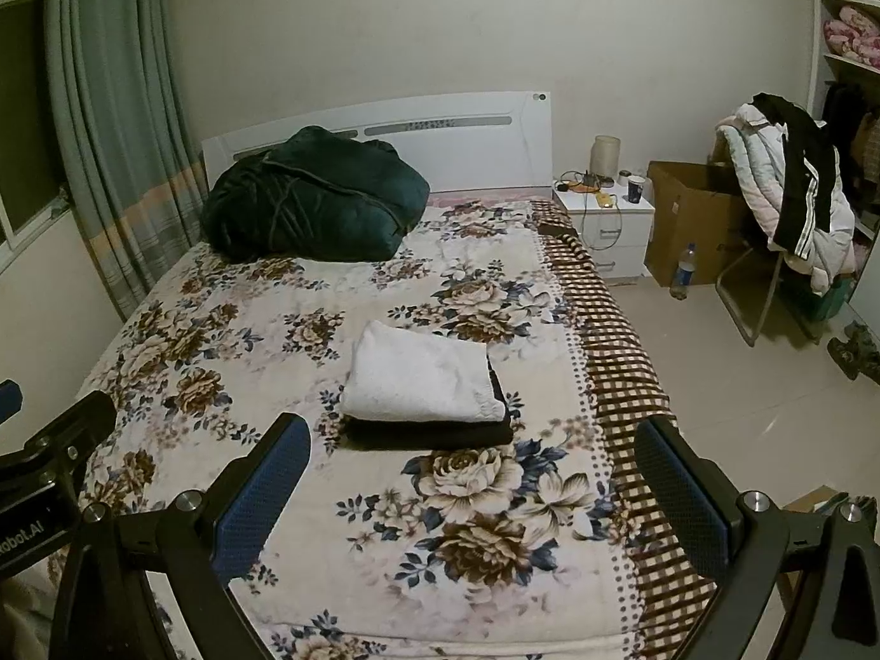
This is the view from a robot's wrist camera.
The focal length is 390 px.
**Question:** In terms of depth, which comes first from the camera: the floral bedspread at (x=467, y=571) or the fuzzy white garment at (x=404, y=376)?
**Answer:** The floral bedspread.

**Question:** How wide must the gripper open to fit around the fuzzy white garment at (x=404, y=376)?
**Answer:** ~26.7 cm.

**Question:** How far does the fuzzy white garment at (x=404, y=376) sit from the floral bedspread at (x=467, y=571)?
**Answer:** ~36.2 cm.

